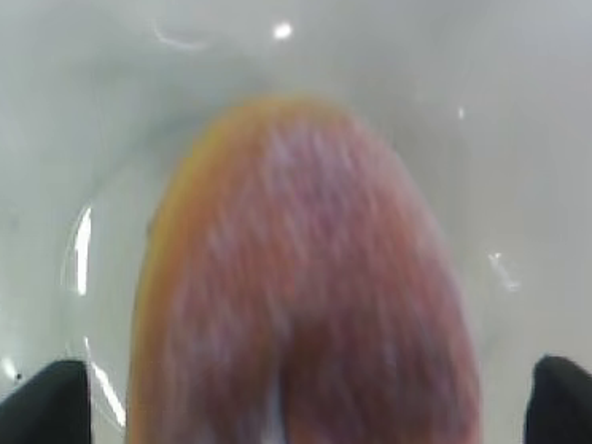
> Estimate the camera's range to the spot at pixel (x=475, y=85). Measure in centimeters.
17.8
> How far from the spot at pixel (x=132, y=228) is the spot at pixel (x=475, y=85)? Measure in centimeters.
8.5
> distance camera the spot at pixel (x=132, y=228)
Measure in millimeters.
179
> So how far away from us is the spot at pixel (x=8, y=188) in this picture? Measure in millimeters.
168
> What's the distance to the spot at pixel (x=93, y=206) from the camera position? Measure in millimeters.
177
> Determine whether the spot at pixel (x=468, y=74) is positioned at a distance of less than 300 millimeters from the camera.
yes
